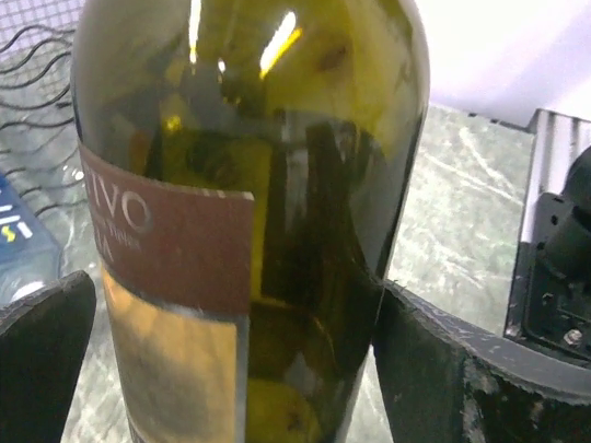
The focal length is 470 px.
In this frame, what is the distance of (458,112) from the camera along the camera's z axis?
26.00 inches

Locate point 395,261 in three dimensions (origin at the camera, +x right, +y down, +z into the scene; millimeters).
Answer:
(92, 38, 456)

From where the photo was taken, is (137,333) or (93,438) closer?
(137,333)

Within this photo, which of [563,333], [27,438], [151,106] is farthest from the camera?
[563,333]

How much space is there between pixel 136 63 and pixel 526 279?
0.452 meters

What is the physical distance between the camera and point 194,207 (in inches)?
3.16

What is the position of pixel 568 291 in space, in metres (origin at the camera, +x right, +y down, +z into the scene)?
(0.239, 0.062, 0.439)

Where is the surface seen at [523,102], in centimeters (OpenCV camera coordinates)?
(30.9, -16.3, 67.9)

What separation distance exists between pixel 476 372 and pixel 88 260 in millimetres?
398

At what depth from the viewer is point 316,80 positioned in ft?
0.259

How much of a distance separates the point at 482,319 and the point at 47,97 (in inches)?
22.19

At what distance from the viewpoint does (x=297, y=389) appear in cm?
10.7

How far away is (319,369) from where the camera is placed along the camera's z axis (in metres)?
0.108

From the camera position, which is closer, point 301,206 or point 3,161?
point 301,206

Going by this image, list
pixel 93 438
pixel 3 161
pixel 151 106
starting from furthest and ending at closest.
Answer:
pixel 3 161
pixel 93 438
pixel 151 106

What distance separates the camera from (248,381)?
0.101m

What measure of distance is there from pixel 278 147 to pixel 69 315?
3.30 inches

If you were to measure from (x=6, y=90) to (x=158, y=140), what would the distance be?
2.100 feet

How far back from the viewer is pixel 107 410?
32.4 cm

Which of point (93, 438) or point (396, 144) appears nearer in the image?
point (396, 144)

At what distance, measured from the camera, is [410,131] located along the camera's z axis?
0.323 feet

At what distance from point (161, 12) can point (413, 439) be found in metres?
0.104

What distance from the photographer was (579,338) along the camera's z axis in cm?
40.3
